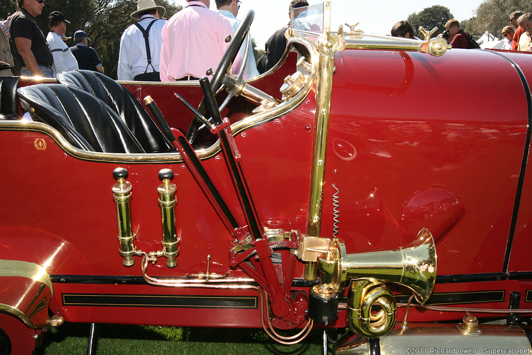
[request] I need to know if the horn bell at pixel (399,265) is closer than 4 m to the camera.
[reply] yes
[request] Could you estimate how far the brass fitting at pixel (123,214) is from the camera? A rough figure will do.
[reply] around 1.7 m
[request] Please estimate how far the brass fitting at pixel (123,214) lies from the coiled wire spring at pixel (335,211). A rough figure will do.
[reply] around 0.7 m
